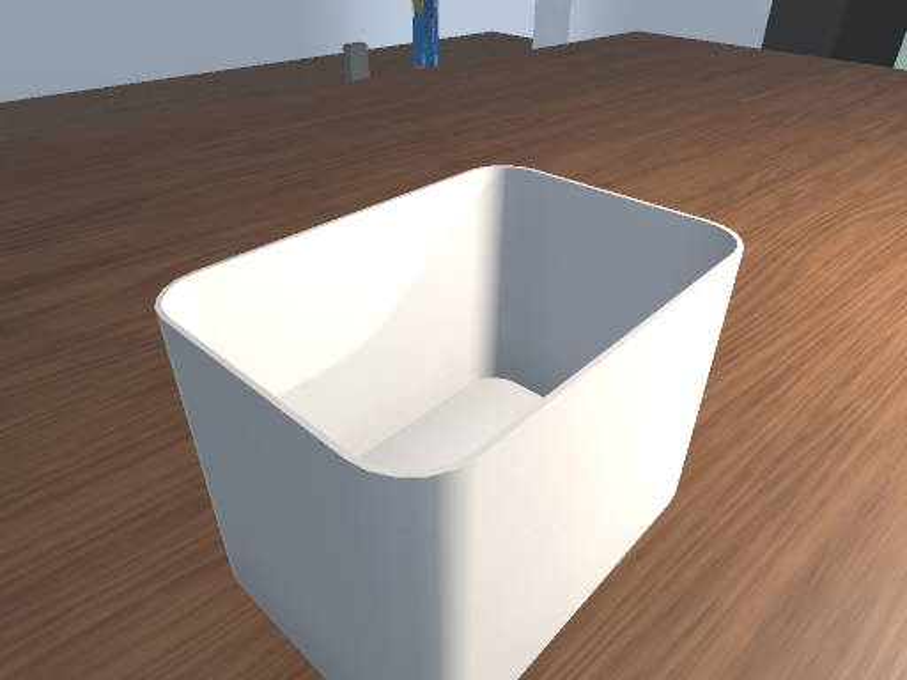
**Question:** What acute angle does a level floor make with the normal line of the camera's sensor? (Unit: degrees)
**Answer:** 34

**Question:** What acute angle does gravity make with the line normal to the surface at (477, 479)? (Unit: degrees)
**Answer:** 90

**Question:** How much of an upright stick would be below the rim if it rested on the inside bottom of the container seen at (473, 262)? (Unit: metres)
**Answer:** 0.132

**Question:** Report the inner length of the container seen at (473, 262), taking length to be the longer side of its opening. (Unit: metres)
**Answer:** 0.188

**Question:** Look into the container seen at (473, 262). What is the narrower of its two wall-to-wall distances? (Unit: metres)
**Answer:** 0.131

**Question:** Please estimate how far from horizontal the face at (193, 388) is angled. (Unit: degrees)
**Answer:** 90

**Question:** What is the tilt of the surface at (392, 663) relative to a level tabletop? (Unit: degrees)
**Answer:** 90

